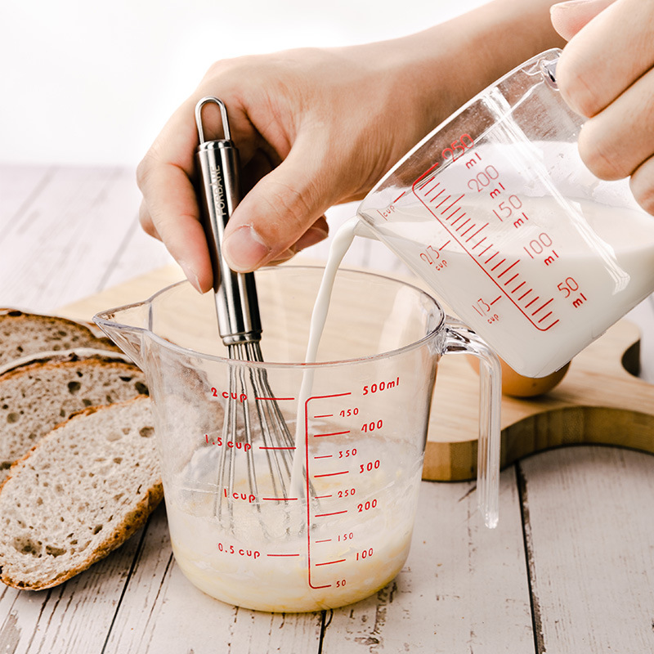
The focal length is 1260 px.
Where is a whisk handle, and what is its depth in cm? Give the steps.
Position in the image: (215, 222)
Edge pixels: (208, 97), (239, 340)
Span in the image = sqrt((239 - 208)^2 + (340 - 97)^2) = 245 px
Physical span: about 8.9 cm
Depth = focal length * physical span / span in the image = 1260 * 8.9 / 245 = 45.8 cm
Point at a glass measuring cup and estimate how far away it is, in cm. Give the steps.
Position in the image: (327, 433)
Edge pixels: (203, 587), (399, 283)
Span in the image = sqrt((399 - 203)^2 + (587 - 283)^2) = 362 px
Physical span: about 12.6 cm
Depth = focal length * physical span / span in the image = 1260 * 12.6 / 362 = 43.9 cm
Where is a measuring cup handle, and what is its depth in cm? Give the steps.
Position in the image: (486, 414)
Edge pixels: (463, 323), (495, 526)
Span in the image = sqrt((495 - 463)^2 + (526 - 323)^2) = 206 px
Physical span: about 7.3 cm
Depth = focal length * physical span / span in the image = 1260 * 7.3 / 206 = 44.7 cm
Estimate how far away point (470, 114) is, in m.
0.402
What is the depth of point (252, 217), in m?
0.447
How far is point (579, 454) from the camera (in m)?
0.554
